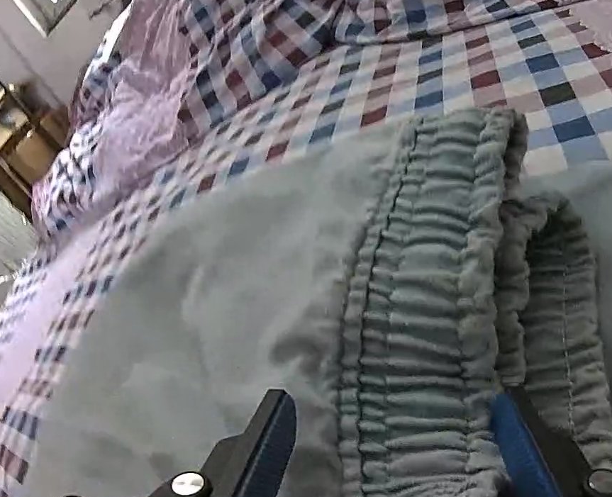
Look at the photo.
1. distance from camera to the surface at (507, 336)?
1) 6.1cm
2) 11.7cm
2
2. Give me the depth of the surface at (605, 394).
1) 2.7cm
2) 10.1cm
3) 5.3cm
2
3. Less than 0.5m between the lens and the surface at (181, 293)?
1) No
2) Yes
2
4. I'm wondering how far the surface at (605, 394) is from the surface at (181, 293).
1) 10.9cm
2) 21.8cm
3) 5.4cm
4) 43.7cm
2
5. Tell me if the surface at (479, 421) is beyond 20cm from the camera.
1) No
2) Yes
1
